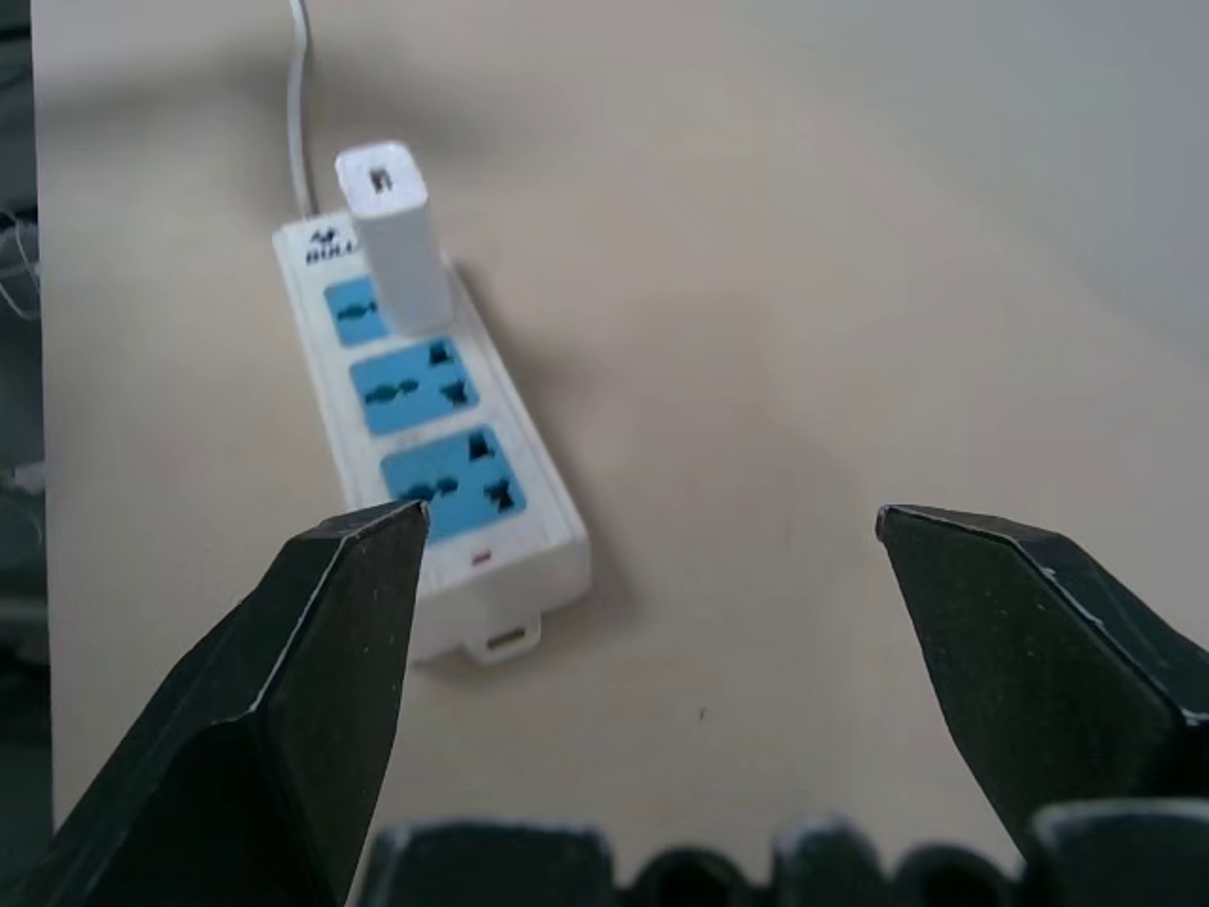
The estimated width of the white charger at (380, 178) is 21 mm.
